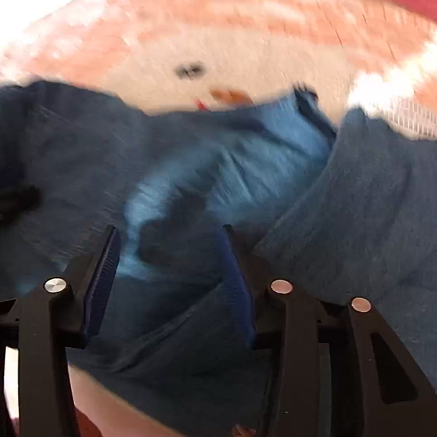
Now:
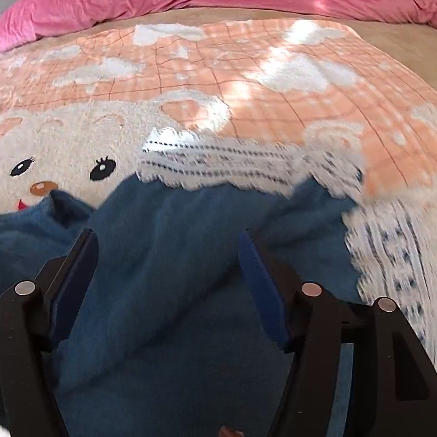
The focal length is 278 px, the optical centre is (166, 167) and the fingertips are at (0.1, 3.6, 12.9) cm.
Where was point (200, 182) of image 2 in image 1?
[415, 135]
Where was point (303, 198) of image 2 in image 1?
out of view
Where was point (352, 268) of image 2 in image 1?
out of view
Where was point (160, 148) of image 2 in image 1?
[370, 94]
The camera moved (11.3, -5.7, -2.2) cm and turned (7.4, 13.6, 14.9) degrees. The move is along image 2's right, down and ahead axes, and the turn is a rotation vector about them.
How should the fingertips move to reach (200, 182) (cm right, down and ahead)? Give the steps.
Same point in image 1: (415, 135)
Lens distortion: too large to triangulate
Estimated depth ≈ 20.8 cm
Right of the camera = (x − centre x) × depth / focal length = (200 − 166) × 20.8 / 278 = 2.5 cm
Down from the camera = (y − centre y) × depth / focal length = (182 − 167) × 20.8 / 278 = 1.1 cm
From the fingertips = (right, down, depth) − fingertips = (2.5, 1.1, 20.8) − (0.1, 3.6, 12.9) = (2.4, -2.5, 7.9) cm
Would closing now pinch that exact spot? no
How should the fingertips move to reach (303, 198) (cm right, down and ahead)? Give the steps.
Same point in image 1: out of view, so can't triangulate
Estimated depth ≈ 16.6 cm
Right of the camera ≈ 9.0 cm
Down from the camera ≈ 2.1 cm
From the fingertips = (right, down, depth) − fingertips = (9.0, 2.1, 16.6) − (0.1, 3.6, 12.9) = (8.9, -1.5, 3.7) cm
Would closing now pinch that exact spot? no
